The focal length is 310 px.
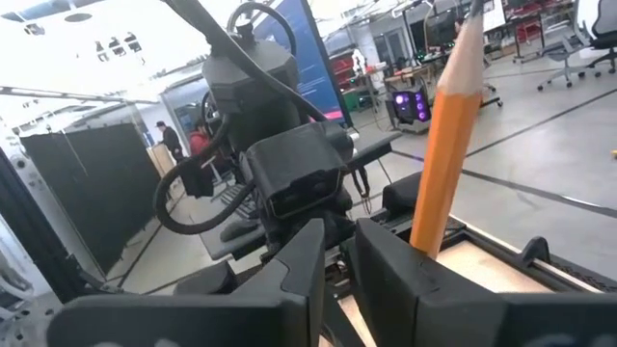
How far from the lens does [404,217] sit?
0.711 feet

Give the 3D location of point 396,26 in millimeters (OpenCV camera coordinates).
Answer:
(1462, -2495, 5209)

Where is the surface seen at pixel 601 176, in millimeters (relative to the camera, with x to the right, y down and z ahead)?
(2094, 7, 2228)

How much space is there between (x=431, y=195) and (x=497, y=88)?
6.266 meters

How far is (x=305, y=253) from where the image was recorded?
0.255 feet

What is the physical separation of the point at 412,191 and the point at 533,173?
2973 mm

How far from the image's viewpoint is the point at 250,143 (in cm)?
22.6

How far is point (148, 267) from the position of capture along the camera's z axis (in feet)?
12.105

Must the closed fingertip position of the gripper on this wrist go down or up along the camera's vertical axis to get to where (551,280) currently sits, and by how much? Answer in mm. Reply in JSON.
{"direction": "down", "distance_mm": 147}

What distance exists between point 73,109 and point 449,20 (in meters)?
5.328

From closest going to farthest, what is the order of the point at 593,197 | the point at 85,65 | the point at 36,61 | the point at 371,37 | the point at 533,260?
the point at 533,260, the point at 593,197, the point at 36,61, the point at 85,65, the point at 371,37

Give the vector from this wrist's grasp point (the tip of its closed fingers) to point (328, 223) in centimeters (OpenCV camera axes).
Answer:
(0.2, 1.1, 9.0)

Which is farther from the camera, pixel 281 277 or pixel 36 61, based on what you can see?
pixel 36 61

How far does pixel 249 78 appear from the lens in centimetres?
19.2

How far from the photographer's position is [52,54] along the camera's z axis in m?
3.920

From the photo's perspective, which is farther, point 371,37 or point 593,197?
point 371,37

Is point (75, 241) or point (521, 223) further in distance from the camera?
point (75, 241)

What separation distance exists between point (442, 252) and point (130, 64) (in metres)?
5.176

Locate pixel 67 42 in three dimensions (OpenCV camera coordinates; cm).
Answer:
(-314.6, -173.5, 404.8)

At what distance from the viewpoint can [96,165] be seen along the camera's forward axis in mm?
4103

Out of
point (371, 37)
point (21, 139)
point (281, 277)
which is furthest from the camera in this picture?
point (371, 37)

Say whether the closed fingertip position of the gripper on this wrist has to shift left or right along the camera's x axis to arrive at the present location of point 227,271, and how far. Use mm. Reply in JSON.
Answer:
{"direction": "left", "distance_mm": 59}

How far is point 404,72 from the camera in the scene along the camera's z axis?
5026 millimetres

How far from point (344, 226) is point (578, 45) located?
6.353 m

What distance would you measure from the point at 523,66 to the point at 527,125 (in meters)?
2.810

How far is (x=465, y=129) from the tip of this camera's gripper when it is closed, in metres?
0.057

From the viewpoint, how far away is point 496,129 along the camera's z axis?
3786 millimetres
